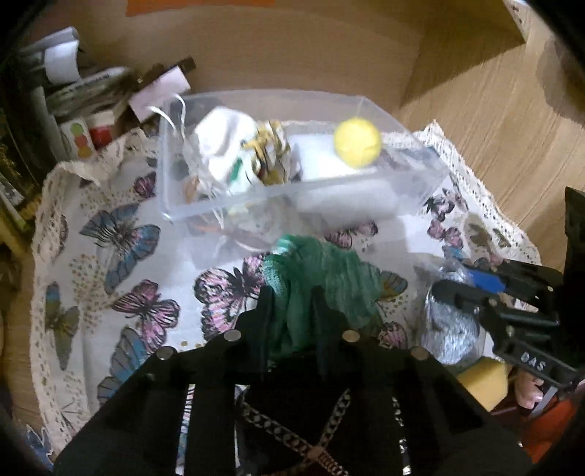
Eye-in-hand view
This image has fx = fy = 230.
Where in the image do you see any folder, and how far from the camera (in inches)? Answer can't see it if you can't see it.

can't see it

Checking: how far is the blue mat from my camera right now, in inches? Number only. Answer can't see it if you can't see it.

can't see it

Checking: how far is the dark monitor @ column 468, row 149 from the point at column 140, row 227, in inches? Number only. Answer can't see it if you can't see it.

can't see it

Do you have the yellow ball in sight?

Yes

